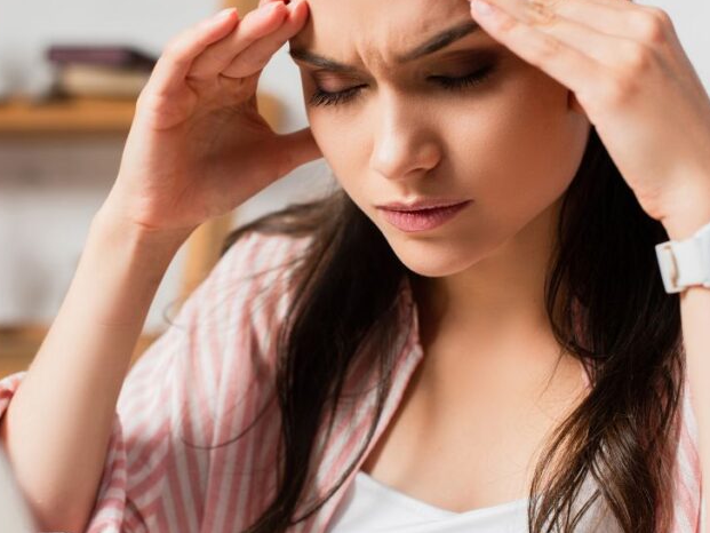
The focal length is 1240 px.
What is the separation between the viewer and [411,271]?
4.23 ft

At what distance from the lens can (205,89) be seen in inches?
44.1

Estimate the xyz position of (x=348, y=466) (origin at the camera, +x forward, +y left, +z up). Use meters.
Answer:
(1.19, 0.01, -0.19)

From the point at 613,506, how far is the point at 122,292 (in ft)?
1.53

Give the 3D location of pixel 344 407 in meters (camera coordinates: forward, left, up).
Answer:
(1.24, 0.01, -0.14)

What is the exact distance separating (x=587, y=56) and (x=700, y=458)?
0.32 meters

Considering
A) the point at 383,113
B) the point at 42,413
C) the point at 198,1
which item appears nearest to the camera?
the point at 383,113

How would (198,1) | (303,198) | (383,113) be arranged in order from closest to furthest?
(383,113)
(303,198)
(198,1)

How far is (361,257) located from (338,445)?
196mm

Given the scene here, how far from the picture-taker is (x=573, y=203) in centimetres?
117

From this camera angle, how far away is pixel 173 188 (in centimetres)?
114

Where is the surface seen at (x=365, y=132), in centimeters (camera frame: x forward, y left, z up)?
(98, -1, 11)

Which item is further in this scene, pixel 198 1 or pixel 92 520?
pixel 198 1

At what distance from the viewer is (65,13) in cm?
246

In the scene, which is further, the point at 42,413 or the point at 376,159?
the point at 42,413

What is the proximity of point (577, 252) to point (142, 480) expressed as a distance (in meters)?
0.47

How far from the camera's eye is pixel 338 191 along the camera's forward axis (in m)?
1.34

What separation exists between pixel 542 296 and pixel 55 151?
5.06ft

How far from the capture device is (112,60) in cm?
216

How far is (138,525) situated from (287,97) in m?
1.19

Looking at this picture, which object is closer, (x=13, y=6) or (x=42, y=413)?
(x=42, y=413)

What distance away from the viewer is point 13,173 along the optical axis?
2517 millimetres

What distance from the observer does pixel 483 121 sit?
0.94m
